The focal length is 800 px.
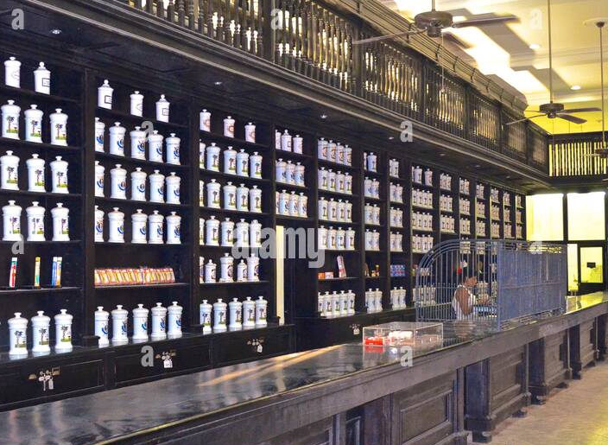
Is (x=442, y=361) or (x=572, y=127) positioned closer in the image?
(x=442, y=361)

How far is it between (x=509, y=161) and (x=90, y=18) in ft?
29.7

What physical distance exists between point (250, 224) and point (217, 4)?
201cm

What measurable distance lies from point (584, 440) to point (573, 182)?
10422 millimetres

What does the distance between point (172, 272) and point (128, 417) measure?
356 centimetres

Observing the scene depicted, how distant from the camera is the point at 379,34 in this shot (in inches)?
344

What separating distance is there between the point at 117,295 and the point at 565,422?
160 inches

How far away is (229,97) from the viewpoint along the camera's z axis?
6.82 m

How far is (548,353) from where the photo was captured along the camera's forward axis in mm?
8411

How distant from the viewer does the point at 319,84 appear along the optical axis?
22.9 ft

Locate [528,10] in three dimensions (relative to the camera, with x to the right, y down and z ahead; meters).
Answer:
(2.79, -2.61, 10.27)

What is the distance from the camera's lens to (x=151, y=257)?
21.0 ft

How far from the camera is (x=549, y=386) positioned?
8314mm

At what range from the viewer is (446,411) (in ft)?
18.5

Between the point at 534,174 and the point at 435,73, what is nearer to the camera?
the point at 435,73

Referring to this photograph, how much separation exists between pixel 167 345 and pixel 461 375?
2207 mm

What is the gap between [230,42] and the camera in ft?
19.8

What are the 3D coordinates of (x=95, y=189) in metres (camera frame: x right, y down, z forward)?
(-1.47, -0.23, 5.61)

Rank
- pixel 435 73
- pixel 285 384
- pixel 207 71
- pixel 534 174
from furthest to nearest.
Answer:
pixel 534 174 > pixel 435 73 > pixel 207 71 > pixel 285 384

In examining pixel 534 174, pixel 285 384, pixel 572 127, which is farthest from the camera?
pixel 572 127

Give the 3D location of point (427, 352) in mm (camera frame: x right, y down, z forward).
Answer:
(771, 819, 4990)

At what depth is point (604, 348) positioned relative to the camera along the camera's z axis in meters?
12.0

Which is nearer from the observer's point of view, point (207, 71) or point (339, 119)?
point (207, 71)
